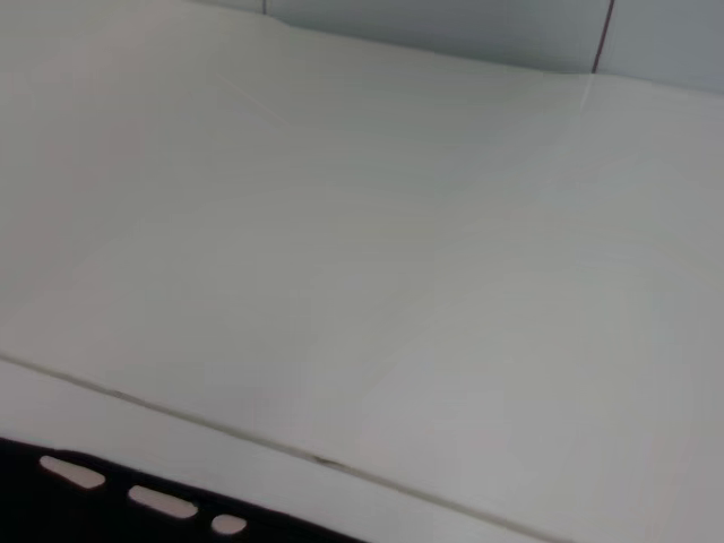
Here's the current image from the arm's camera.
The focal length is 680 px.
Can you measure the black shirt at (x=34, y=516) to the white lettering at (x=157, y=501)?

The distance separating the black shirt at (x=34, y=516) and the white lettering at (x=157, y=501) is roughly 5.0 cm.

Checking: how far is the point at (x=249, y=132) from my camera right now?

Looking through the camera, the point at (x=249, y=132) is about 60.0 cm away.

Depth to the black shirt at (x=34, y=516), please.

The depth at the black shirt at (x=34, y=516) is 29.2 cm.

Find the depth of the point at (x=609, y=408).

Relative to the camera, the point at (x=609, y=408) sits at a depth of 36.4 cm.

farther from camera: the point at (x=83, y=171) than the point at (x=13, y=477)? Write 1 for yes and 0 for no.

1

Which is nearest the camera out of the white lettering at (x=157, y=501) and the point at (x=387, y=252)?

Between the white lettering at (x=157, y=501) and the point at (x=387, y=252), the one that comes first in depth is the white lettering at (x=157, y=501).

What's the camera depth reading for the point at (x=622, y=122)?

The distance from the camera to the point at (x=622, y=122) is 67.1 cm.

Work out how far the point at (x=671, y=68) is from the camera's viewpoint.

The range from the camera to the point at (x=671, y=68) is 71.7 cm.

